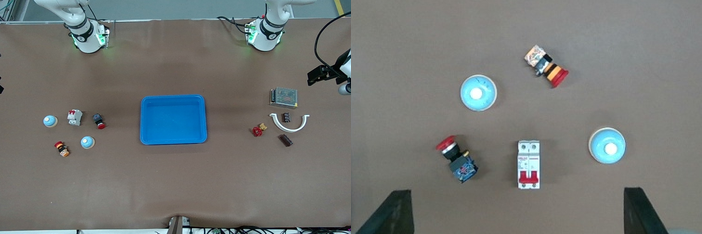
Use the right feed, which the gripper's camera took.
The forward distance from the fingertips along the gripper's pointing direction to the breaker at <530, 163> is 0.40 meters.
